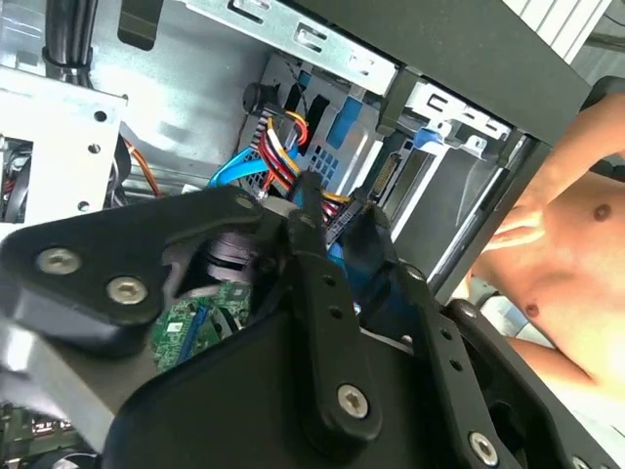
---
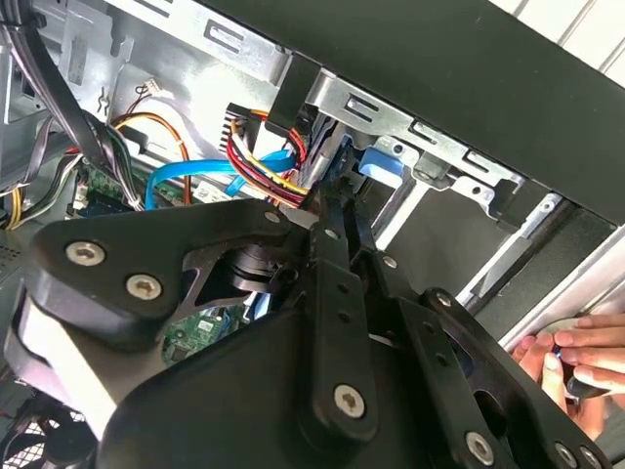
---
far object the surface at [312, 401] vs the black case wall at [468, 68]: the black case wall at [468, 68]
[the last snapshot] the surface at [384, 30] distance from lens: 11.0 cm
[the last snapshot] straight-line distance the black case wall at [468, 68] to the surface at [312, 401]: 10.4 cm
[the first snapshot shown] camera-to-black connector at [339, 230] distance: 15.1 cm
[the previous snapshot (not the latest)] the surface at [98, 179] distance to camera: 12.1 cm
